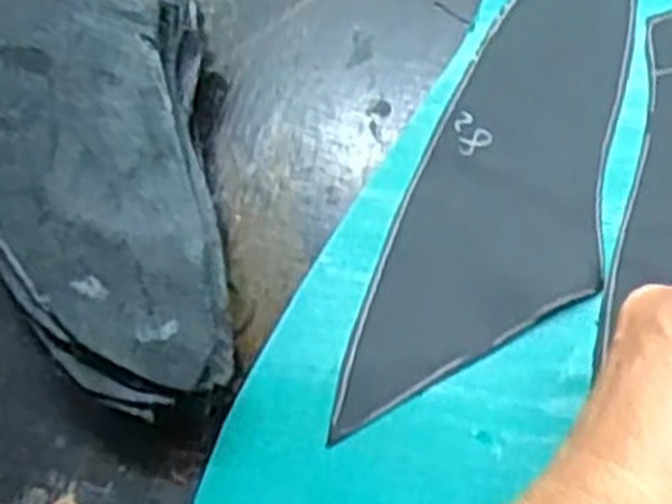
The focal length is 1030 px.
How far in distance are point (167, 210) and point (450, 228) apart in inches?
3.55

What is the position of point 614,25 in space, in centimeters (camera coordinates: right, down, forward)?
(10.1, -8.2, 36.2)

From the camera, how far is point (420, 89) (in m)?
0.37

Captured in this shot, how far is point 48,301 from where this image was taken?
335mm

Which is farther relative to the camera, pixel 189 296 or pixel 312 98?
pixel 312 98

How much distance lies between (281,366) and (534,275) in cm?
8.7

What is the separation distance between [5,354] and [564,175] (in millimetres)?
197

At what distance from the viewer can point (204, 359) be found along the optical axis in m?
0.32

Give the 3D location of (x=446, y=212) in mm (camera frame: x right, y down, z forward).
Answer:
(38, -13, 349)

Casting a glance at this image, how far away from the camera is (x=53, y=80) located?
359mm

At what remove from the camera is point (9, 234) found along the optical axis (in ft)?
1.13

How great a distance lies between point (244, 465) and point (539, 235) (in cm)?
12.1

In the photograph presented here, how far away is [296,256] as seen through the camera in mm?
361

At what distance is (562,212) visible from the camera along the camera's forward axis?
34.3 cm

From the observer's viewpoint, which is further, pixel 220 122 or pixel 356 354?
pixel 220 122

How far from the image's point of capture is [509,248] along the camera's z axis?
1.121 feet

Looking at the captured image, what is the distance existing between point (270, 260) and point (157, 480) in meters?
0.08

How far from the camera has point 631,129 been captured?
34.8 centimetres

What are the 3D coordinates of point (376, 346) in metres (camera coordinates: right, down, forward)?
(0.014, 0.031, 0.337)

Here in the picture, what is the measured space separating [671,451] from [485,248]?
0.11m
